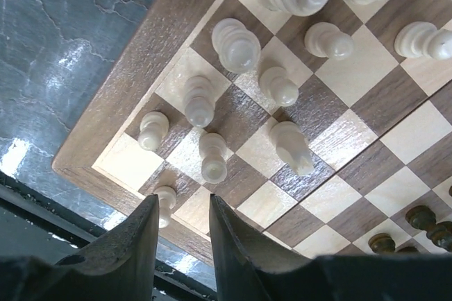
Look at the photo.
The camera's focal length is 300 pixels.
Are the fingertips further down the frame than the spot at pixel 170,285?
no
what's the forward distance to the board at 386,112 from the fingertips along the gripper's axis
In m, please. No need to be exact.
0.05 meters
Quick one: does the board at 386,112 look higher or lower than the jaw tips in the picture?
higher
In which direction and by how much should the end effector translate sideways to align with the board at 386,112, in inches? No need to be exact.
4 inches to the right
